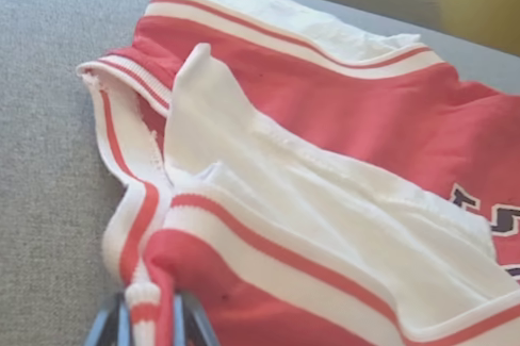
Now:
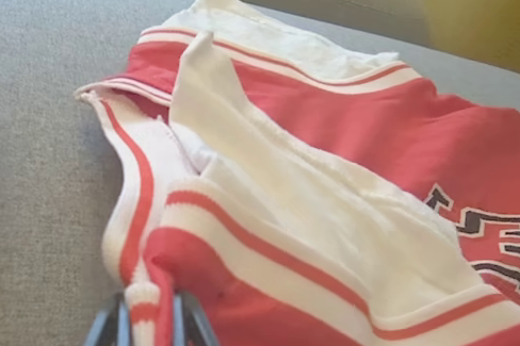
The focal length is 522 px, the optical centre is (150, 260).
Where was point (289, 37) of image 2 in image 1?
[302, 15]
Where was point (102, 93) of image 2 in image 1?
[100, 74]
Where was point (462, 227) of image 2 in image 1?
[495, 225]
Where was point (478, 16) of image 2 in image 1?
[493, 1]
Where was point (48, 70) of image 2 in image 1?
[41, 50]
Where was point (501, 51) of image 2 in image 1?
[515, 38]
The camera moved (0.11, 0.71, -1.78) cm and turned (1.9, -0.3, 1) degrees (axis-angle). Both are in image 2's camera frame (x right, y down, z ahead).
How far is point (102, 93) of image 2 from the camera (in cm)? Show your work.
In image 1: (100, 74)
Lens distortion: small
Without the rotation = (100, 74) rotated by (-1.9, 0.3, -1) degrees = (100, 94)
Shift in x = 100 − 102 = -2 px, too small to triangulate
Depth ≈ 20.7 cm
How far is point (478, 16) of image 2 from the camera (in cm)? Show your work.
In image 1: (493, 1)
Lens distortion: too large to triangulate
Depth ≈ 65.8 cm
